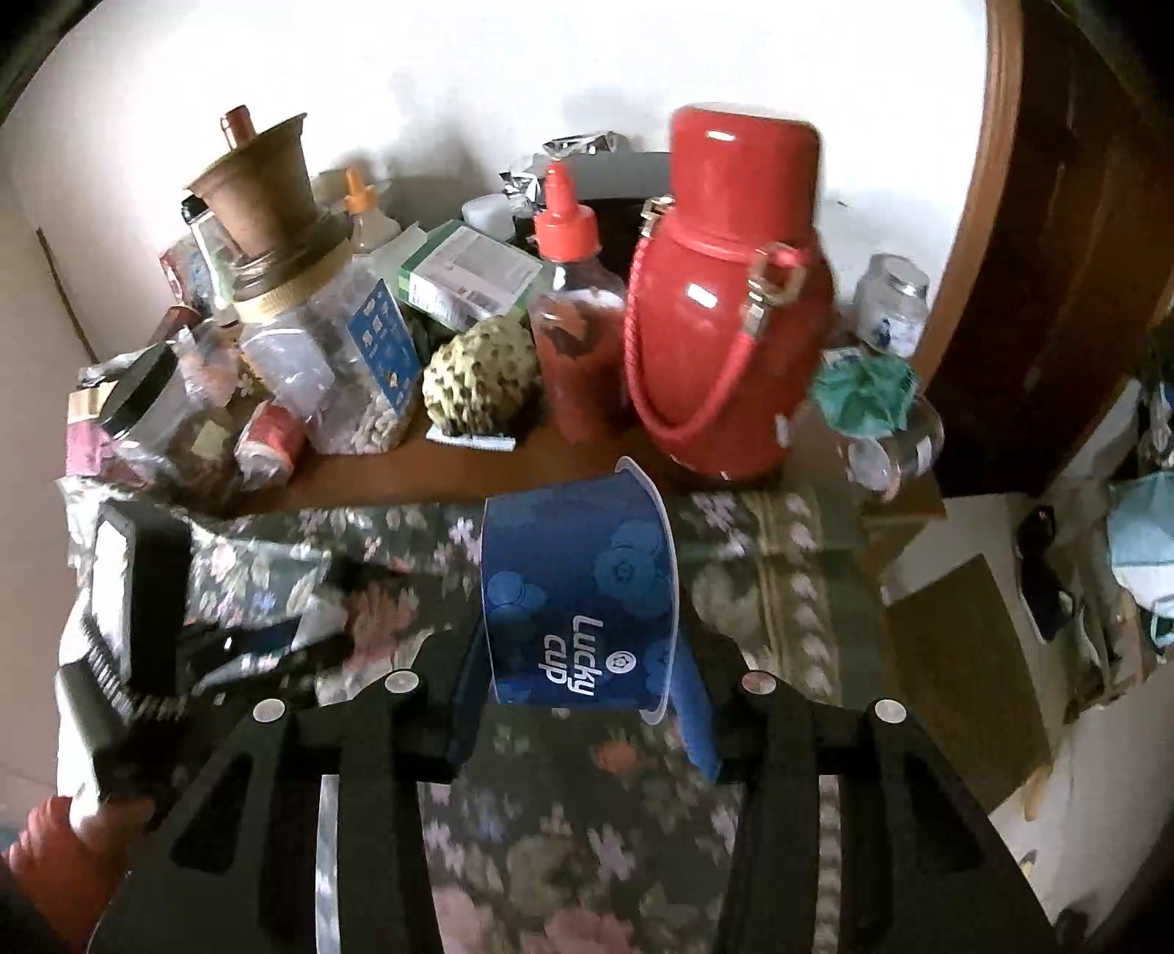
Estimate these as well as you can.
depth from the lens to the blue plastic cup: 99 millimetres
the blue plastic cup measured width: 44 millimetres
